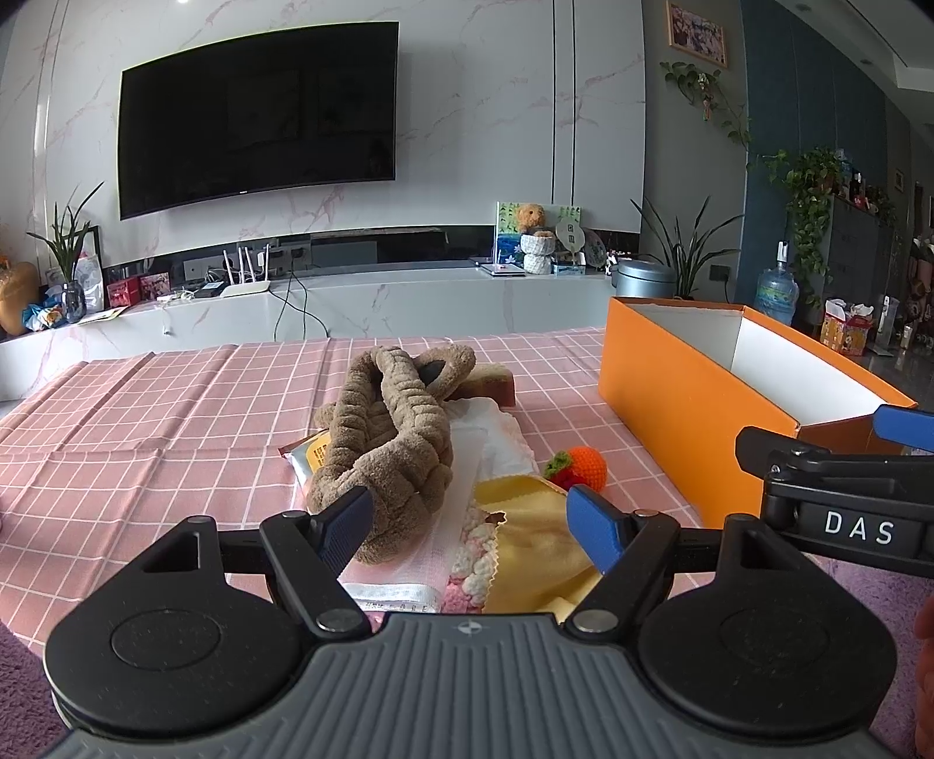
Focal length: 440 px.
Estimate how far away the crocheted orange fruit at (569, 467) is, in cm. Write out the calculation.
Actual span ≈ 4.8 cm
Opposite edges: (545, 465), (607, 470)
Span in the image = √((607 - 545)² + (470 - 465)²) = 62 px
Depth = focal length · actual span / span in the image = 440 · 4.8 / 62 = 34.1 cm
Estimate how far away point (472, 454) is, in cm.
28.8
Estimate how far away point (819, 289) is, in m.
2.01
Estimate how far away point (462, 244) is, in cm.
180.8
